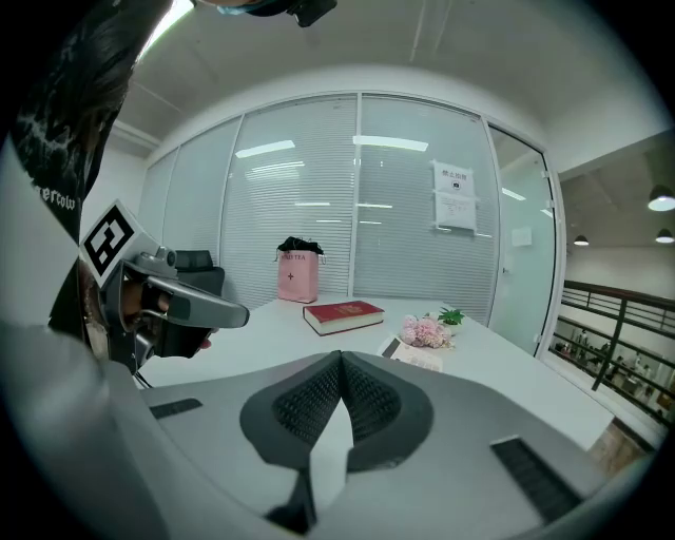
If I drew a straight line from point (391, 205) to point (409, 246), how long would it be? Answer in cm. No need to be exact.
31 cm

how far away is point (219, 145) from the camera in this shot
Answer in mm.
1186 mm

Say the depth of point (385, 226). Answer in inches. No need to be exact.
41 in

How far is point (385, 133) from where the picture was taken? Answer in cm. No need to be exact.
99 cm

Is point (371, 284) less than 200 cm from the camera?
Yes

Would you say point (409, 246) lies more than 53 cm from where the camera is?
Yes

